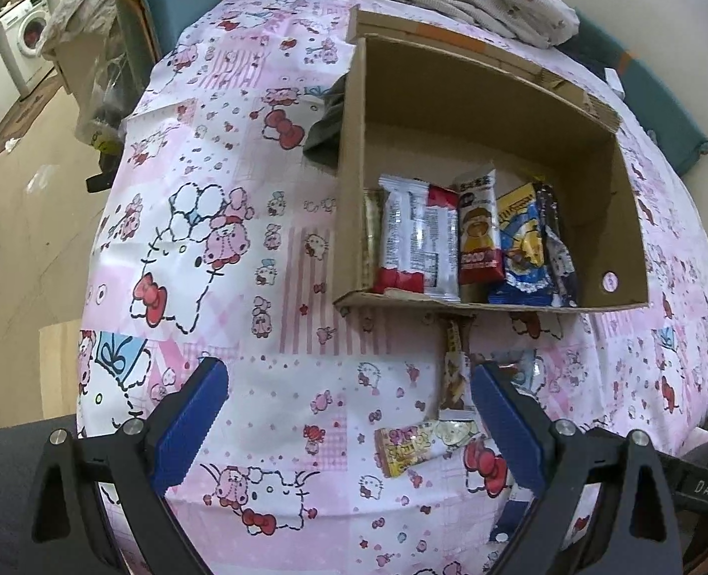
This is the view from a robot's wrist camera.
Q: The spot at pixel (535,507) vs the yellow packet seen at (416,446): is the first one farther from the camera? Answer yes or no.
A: no
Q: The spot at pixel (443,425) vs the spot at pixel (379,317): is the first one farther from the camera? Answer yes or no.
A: no
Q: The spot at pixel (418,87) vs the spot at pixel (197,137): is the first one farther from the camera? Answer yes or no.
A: no
